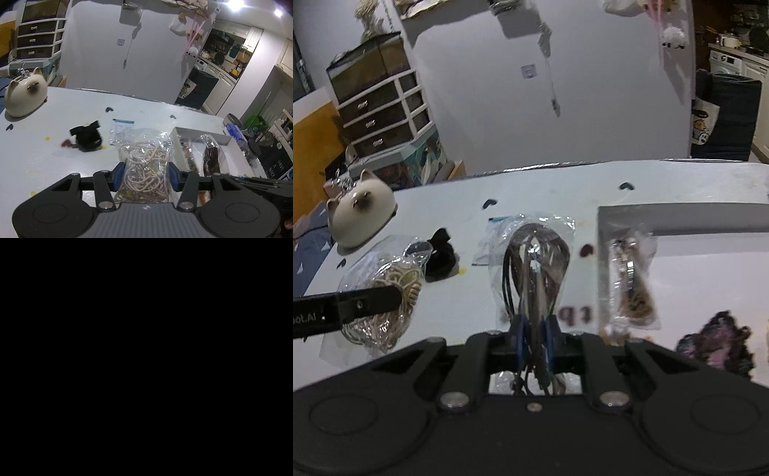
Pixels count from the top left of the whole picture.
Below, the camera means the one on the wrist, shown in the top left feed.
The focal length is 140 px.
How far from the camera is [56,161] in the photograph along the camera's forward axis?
0.871 feet

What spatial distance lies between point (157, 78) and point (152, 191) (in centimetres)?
115.7

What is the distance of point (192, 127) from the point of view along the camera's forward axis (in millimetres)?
547

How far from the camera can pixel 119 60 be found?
971 mm

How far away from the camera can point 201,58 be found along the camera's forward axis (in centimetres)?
244.3

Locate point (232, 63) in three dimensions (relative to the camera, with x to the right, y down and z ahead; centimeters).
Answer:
(179.4, -145.2, 214.0)

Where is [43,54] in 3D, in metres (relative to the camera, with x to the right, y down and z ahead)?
(-0.676, -0.518, 0.594)

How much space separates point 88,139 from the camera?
0.313m

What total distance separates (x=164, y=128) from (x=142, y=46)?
80.0 centimetres

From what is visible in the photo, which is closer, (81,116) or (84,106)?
(81,116)

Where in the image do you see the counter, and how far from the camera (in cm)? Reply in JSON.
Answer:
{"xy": [45, 164], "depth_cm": 24.8}

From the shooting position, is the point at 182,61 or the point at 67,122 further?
the point at 182,61

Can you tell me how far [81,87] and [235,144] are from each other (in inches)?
47.84

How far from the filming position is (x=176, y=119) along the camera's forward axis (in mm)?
552

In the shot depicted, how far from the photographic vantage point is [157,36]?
862mm

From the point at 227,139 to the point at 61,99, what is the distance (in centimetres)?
68.6

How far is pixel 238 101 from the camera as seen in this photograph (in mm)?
1629

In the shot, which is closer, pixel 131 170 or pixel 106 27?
pixel 131 170
